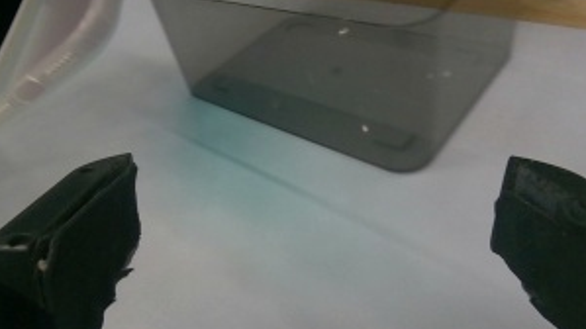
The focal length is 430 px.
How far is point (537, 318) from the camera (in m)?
0.18
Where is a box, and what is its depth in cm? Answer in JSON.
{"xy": [338, 22], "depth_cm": 21.4}
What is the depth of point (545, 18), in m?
0.38
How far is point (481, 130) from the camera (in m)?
0.27
